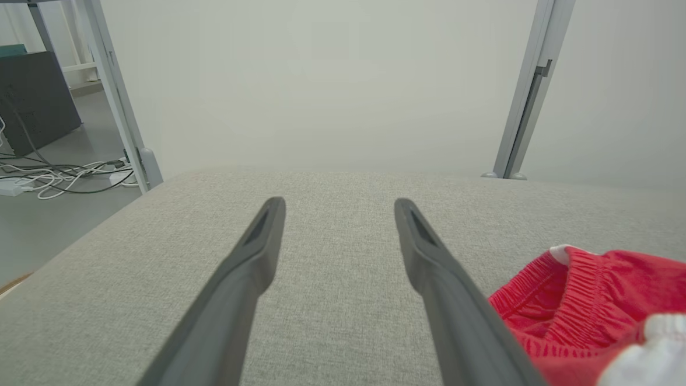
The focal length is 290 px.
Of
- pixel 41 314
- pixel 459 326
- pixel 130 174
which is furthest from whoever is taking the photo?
pixel 130 174

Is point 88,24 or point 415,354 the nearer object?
point 415,354

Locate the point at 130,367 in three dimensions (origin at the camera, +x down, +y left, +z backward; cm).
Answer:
(11.5, 13.9, -18.4)

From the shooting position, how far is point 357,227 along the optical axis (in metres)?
0.300

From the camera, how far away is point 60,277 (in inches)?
10.29

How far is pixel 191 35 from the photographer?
2.119ft

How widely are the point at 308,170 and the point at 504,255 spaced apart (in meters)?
0.290

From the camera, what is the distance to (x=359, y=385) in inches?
6.75

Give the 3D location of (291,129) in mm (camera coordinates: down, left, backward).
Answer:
(-160, 130, -726)

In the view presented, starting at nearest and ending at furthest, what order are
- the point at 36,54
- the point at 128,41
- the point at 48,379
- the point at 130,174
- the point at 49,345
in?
the point at 48,379 → the point at 49,345 → the point at 128,41 → the point at 130,174 → the point at 36,54

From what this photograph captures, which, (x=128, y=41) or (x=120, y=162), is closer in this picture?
(x=128, y=41)

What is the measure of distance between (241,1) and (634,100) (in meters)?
0.860

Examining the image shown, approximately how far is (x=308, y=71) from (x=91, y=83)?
300.7cm

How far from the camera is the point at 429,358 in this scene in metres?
0.183

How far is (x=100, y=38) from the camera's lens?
2.303ft

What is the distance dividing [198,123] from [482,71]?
710mm

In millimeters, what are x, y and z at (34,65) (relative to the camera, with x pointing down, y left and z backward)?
(-635, 1534, -1333)

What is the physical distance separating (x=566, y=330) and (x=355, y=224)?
7.63 inches

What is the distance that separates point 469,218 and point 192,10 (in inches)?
28.01

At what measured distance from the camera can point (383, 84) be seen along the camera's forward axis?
631 mm

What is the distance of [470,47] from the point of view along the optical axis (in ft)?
1.855

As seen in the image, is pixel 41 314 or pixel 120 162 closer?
pixel 41 314

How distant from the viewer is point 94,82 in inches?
99.55
